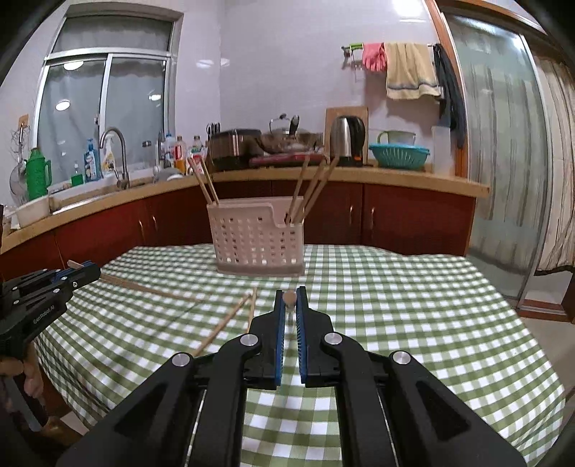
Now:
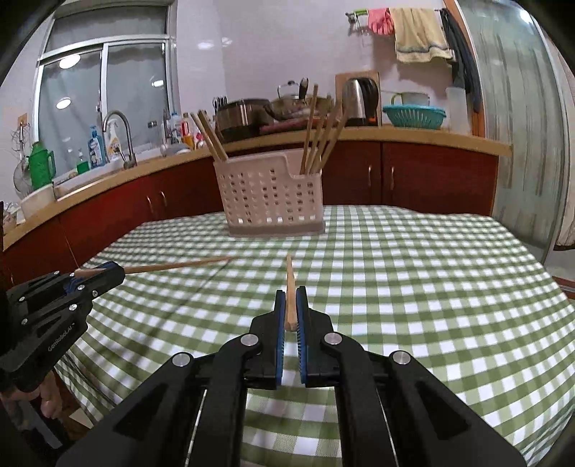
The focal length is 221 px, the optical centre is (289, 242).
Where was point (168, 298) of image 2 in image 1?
[165, 328]
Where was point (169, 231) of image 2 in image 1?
[161, 259]
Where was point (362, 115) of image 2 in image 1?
[348, 154]
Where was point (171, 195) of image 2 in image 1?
[162, 221]
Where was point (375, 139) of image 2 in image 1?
[357, 181]
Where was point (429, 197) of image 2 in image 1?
[407, 236]
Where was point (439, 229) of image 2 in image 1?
[410, 272]
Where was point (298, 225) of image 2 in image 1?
[280, 267]
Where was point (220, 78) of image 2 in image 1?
[216, 100]
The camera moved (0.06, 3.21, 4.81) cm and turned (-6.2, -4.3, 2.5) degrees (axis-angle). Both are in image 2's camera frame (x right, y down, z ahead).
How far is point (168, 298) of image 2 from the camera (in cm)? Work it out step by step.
Same point in image 1: (165, 328)
Lens distortion: too large to triangulate
Estimated depth: about 26.5 cm
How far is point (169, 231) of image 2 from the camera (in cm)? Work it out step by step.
Same point in image 1: (161, 259)
Lens distortion: too large to triangulate
Estimated depth: about 51.7 cm
